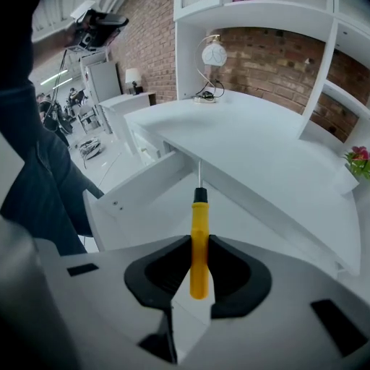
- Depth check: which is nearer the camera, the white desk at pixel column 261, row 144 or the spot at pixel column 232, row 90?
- The white desk at pixel column 261, row 144
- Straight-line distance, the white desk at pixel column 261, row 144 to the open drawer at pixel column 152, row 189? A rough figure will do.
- About 354 millimetres
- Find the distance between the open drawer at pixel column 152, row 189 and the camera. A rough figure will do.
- About 347 millimetres
